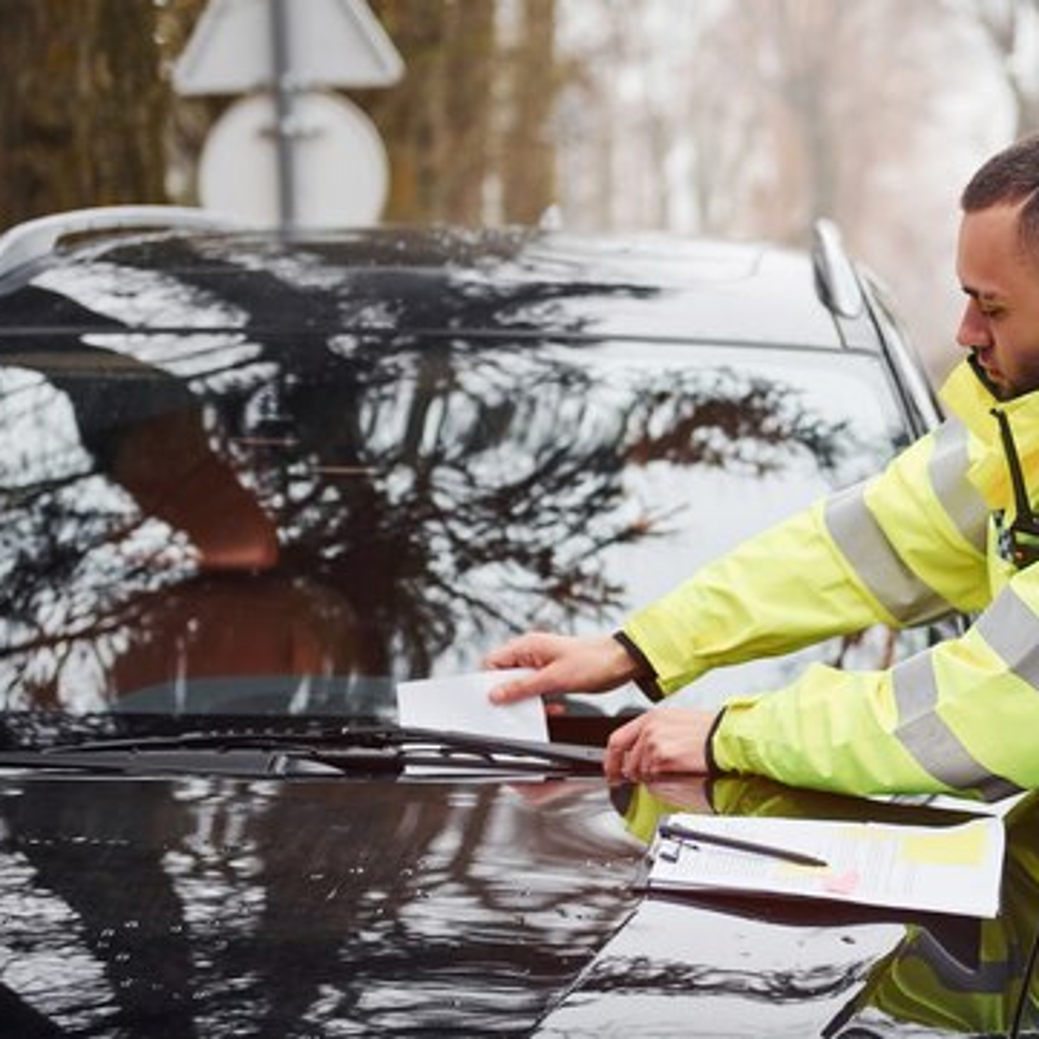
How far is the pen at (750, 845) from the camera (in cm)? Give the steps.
Edges: (657, 828), (824, 861)
Actual size across the line of sight ~ 18.2 cm
Apparent size = sqrt((824 - 657)**2 + (861 - 828)**2) = 170 px
Focal length ~ 2430 px
Depth = focal length * actual size / apparent size = 2430 * 18.2 / 170 = 260.2 cm
